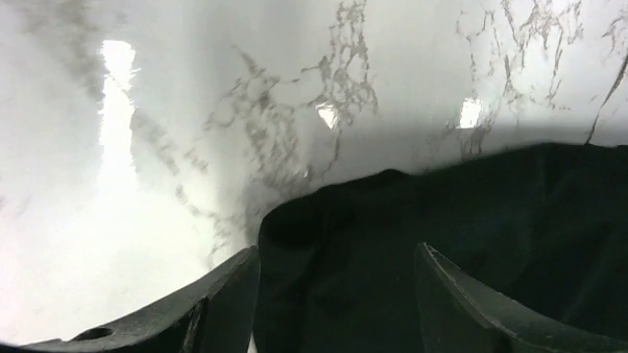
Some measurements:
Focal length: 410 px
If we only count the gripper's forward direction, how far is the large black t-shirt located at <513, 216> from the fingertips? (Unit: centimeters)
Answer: around 4.7 centimeters
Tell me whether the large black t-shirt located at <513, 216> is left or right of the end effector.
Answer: right
